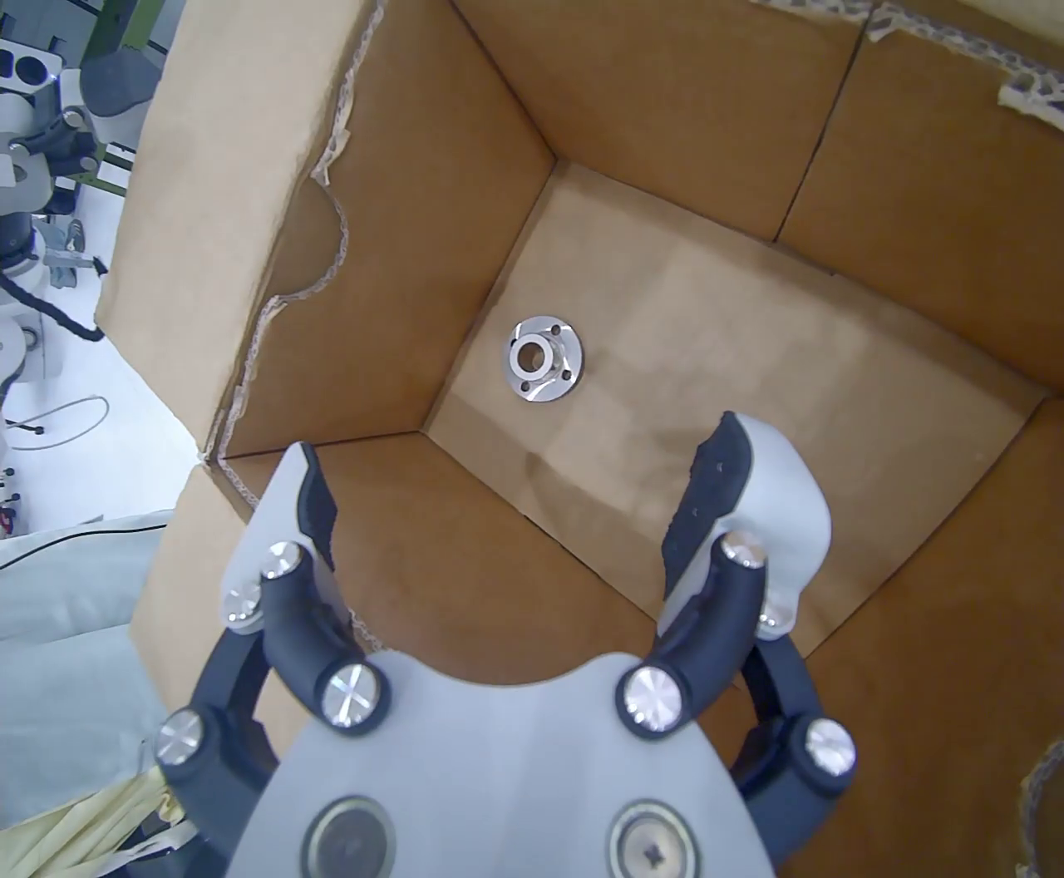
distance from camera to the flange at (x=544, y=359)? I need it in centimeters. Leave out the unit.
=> 24.4
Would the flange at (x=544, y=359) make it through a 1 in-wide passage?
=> No
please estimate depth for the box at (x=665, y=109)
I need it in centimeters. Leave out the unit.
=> 14.3
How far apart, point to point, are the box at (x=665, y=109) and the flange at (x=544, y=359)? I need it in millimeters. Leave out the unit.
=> 135
